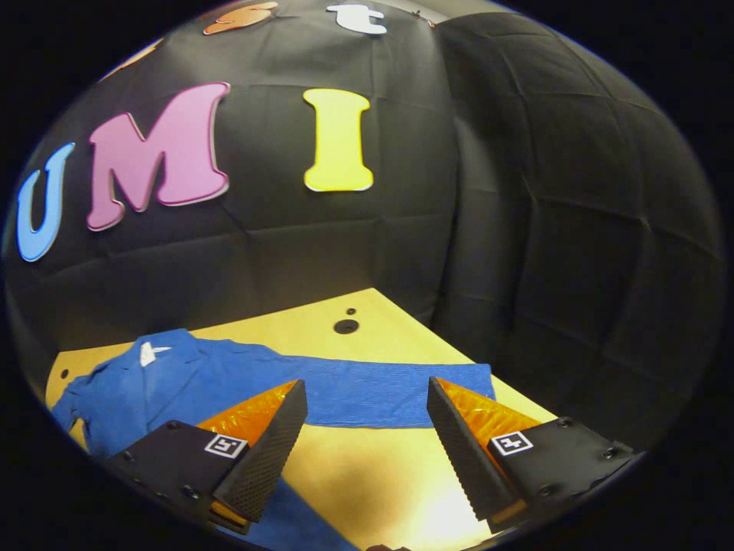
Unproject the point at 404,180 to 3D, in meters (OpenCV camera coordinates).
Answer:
(0.099, -0.280, 0.586)

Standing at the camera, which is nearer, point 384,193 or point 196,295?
point 196,295

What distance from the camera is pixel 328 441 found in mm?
230

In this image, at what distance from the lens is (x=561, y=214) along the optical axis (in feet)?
1.48

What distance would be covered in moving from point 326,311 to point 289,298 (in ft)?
0.34

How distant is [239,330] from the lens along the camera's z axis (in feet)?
1.64

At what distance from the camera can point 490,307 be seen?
679 millimetres

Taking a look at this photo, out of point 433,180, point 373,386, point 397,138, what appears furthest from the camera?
point 433,180

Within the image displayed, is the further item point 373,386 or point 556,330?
point 556,330

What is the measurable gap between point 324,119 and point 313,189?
193 millimetres

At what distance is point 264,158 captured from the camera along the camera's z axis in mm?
412

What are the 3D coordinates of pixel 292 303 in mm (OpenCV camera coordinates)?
(-189, 80, 596)

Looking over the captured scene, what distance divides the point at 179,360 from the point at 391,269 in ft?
1.94

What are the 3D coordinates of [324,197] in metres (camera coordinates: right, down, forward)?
(-0.093, -0.197, 0.509)

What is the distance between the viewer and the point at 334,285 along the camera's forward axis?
0.63m

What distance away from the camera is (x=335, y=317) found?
54.2 centimetres

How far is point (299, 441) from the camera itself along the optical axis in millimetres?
228

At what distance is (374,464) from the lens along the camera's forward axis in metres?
0.20

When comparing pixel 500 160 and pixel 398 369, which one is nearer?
pixel 398 369

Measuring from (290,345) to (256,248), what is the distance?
24.6 cm

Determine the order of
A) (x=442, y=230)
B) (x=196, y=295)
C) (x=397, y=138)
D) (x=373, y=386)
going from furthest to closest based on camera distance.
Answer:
(x=442, y=230) → (x=397, y=138) → (x=196, y=295) → (x=373, y=386)

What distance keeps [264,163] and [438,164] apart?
46.7 cm

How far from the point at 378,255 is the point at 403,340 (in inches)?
11.14
